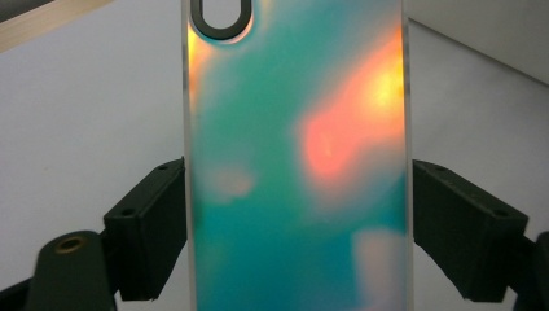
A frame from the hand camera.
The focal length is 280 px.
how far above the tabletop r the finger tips 7.8 cm
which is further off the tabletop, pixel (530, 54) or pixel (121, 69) pixel (530, 54)
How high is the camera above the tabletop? 17.9 cm
